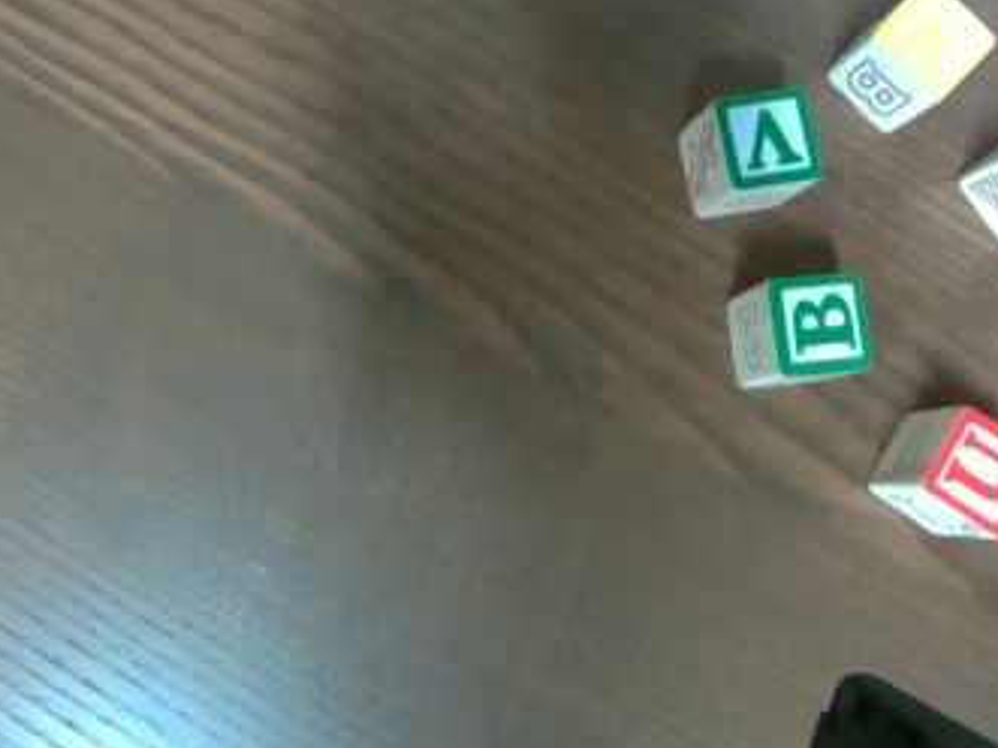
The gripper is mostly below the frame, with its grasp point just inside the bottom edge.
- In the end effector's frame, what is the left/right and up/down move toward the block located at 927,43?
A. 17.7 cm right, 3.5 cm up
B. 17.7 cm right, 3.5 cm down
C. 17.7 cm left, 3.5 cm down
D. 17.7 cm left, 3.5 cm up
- A.
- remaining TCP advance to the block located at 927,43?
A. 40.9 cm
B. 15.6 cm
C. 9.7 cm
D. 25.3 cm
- D.
